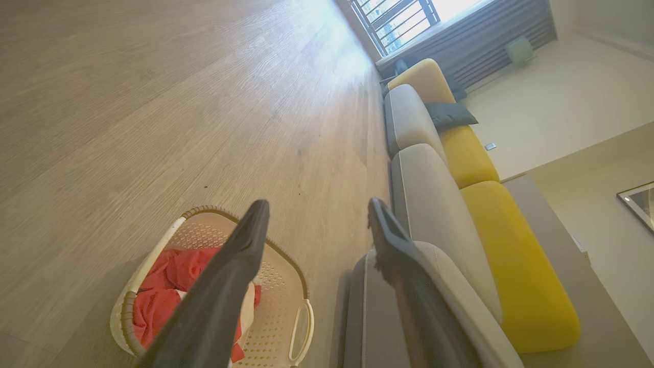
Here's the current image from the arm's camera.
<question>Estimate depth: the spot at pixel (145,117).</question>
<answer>about 56.0 cm</answer>
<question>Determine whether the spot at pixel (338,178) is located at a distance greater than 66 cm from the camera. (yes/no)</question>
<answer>yes</answer>
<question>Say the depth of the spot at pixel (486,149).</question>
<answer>about 274.5 cm</answer>
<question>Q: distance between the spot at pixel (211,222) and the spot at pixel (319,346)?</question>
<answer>about 49.4 cm</answer>
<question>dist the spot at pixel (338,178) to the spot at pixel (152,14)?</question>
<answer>about 89.0 cm</answer>
